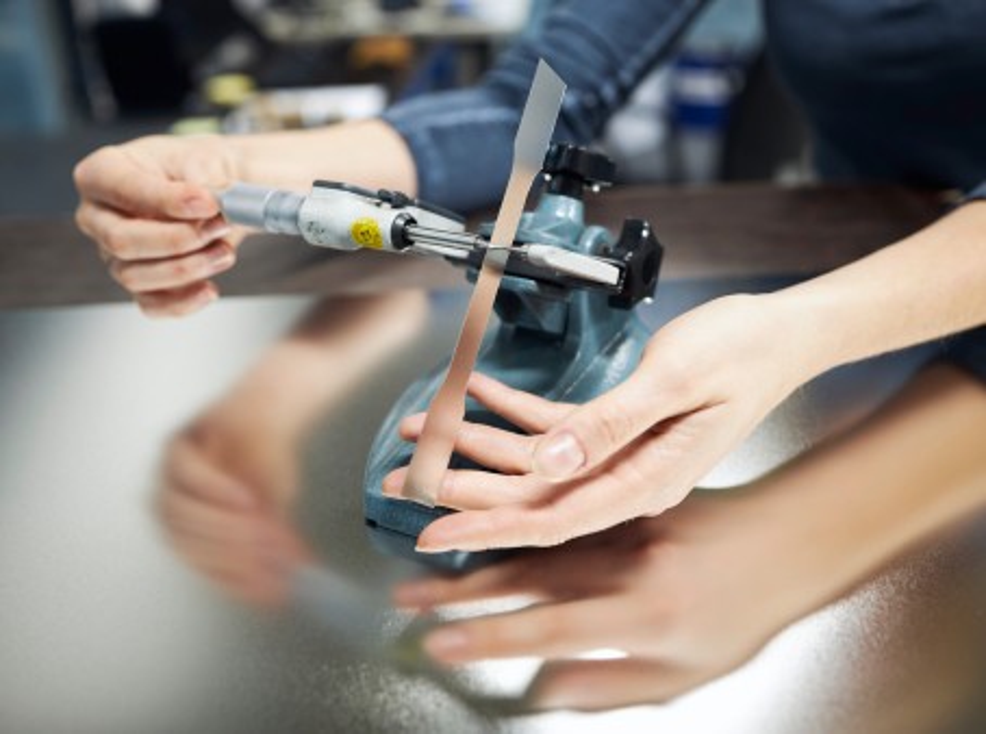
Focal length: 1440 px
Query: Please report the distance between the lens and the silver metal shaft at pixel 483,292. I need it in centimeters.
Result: around 54.4 centimeters
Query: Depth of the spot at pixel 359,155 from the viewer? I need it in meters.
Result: around 0.816 meters
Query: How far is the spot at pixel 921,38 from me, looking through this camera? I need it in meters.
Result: around 0.813 meters
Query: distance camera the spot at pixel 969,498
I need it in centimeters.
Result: around 58.8 centimeters
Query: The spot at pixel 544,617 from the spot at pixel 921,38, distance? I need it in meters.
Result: around 0.456 meters
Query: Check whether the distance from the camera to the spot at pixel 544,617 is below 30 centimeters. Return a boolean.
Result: false
